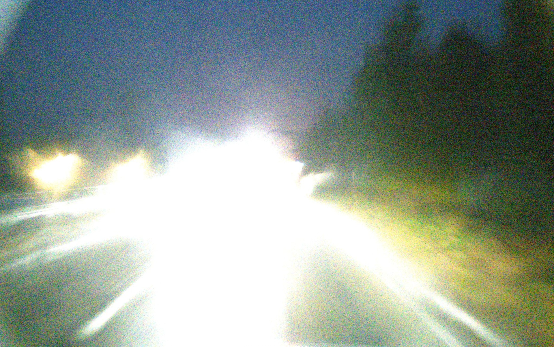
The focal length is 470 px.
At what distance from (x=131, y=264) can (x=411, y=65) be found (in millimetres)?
14830

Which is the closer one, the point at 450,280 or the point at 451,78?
the point at 450,280

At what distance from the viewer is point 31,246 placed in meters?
10.3

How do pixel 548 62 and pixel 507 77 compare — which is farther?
pixel 507 77

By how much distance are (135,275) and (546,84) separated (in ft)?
26.5

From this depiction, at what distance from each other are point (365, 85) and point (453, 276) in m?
16.6

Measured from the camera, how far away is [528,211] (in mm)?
10396

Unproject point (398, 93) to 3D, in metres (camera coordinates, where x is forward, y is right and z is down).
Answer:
(19.18, 4.82, -3.03)

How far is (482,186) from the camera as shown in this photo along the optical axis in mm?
13048

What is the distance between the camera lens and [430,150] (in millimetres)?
15468

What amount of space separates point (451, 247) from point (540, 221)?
3.51m

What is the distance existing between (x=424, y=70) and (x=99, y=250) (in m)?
12.7

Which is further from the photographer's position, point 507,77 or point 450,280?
point 507,77

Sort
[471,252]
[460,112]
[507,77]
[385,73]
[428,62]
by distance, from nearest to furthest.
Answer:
1. [471,252]
2. [507,77]
3. [460,112]
4. [428,62]
5. [385,73]

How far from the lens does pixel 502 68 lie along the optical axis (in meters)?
10.3

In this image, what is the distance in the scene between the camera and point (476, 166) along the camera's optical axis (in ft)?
40.3

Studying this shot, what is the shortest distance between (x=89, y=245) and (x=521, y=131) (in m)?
9.61

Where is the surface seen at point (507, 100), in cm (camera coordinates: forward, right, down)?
(1011, 490, -146)

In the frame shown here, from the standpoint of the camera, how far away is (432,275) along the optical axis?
240 inches

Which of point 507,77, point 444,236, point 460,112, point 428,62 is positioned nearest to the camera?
point 444,236

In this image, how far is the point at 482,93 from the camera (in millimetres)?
12895

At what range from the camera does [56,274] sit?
22.8 ft

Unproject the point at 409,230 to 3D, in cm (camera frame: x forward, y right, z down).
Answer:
(900, 247, 110)
